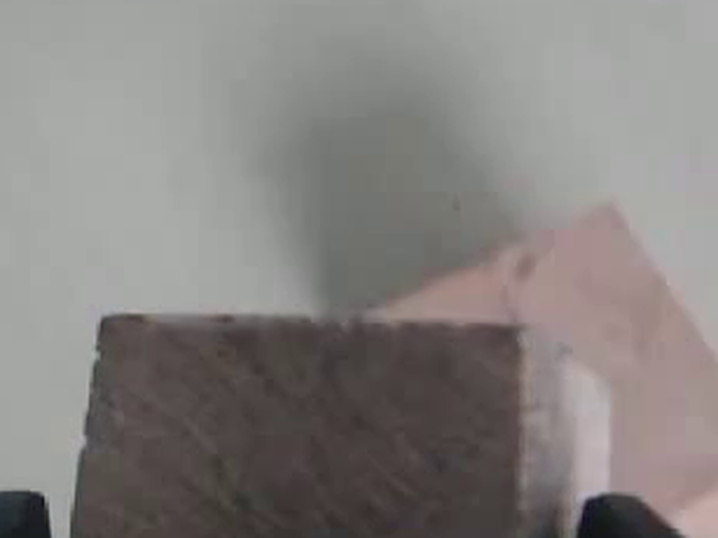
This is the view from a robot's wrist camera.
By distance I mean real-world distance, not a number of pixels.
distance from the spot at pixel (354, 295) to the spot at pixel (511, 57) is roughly 0.11m
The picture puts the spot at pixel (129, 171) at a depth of 0.40m.
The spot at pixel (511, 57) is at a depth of 0.42m.
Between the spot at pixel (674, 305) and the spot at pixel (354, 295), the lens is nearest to the spot at pixel (674, 305).
